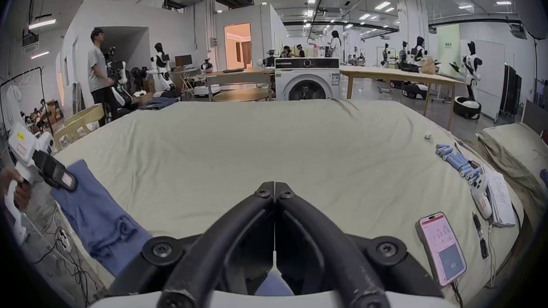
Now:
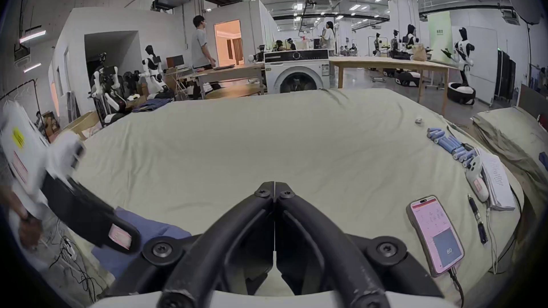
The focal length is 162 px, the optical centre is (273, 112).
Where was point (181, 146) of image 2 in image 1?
[189, 149]
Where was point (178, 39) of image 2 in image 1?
[188, 38]
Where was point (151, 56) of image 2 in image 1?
[159, 54]
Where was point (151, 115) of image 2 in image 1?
[158, 113]
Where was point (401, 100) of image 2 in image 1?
[410, 114]
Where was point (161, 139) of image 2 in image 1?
[168, 140]
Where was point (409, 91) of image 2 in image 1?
[416, 104]
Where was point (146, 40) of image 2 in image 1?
[155, 37]
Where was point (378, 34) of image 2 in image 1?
[386, 45]
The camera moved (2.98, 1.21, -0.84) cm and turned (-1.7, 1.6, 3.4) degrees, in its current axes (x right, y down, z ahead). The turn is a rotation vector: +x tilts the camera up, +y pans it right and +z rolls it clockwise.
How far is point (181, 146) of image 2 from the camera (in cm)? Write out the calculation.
Same point in image 1: (189, 149)
Lens distortion: too large to triangulate
Depth by eye ~ 49.5 cm
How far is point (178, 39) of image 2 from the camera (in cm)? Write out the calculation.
Same point in image 1: (188, 38)
Lens distortion: too large to triangulate
Depth by eye ~ 512.4 cm
